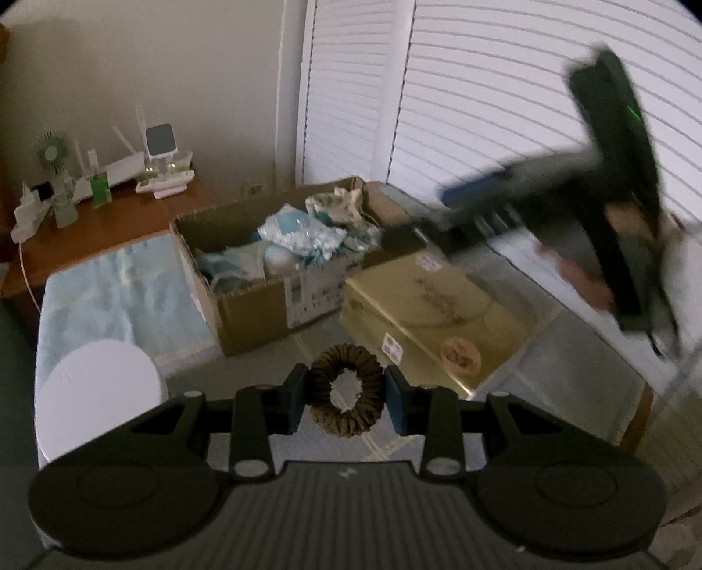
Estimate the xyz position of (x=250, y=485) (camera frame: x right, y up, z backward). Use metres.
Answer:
(-0.019, -0.037, -0.053)

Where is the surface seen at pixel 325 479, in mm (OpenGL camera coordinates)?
(-5, -36, -56)

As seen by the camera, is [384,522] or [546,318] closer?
[384,522]

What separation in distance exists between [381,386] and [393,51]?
1.814 feet

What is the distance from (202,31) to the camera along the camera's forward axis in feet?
1.867

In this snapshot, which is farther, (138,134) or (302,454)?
(138,134)

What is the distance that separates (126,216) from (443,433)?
654mm

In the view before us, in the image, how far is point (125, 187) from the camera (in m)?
0.605

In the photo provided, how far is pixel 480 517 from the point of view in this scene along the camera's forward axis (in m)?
0.043

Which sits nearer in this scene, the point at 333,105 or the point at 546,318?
the point at 546,318

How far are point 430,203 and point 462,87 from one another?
20.4 cm

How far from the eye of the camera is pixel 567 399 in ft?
0.798

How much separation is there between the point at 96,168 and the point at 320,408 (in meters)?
0.707

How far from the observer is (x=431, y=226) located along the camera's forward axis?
0.157 meters

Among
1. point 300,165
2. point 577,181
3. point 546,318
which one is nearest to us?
point 577,181

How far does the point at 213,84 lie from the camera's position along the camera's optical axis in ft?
2.257

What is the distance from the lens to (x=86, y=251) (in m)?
0.423

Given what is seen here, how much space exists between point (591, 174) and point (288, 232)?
0.235 m

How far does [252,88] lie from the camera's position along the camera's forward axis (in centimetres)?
75.7

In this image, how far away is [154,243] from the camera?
0.357m

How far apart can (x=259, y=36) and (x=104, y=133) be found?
48.8cm

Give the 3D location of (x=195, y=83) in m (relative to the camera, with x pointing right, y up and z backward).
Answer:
(-0.404, 0.558, -0.659)

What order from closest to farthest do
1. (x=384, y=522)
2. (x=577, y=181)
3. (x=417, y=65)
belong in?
1. (x=384, y=522)
2. (x=577, y=181)
3. (x=417, y=65)
